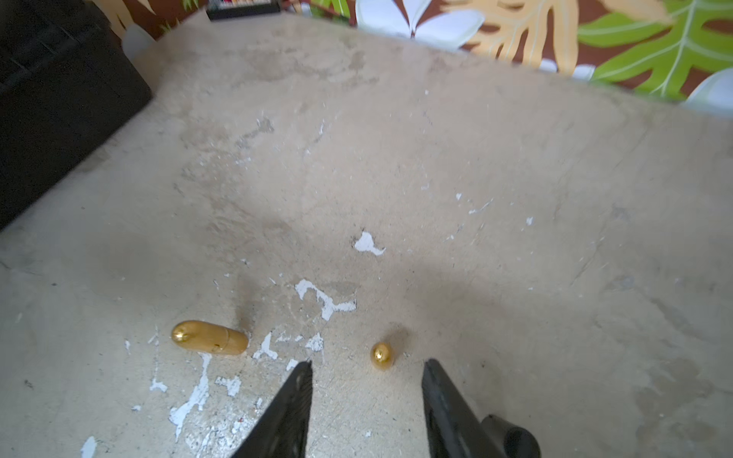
can u tell if the small gold cap is left or right of gripper Answer: right
Please estimate the fingertips' distance from the longer gold capsule. Report lengths in cm. A rough figure will do. Answer: ~14cm
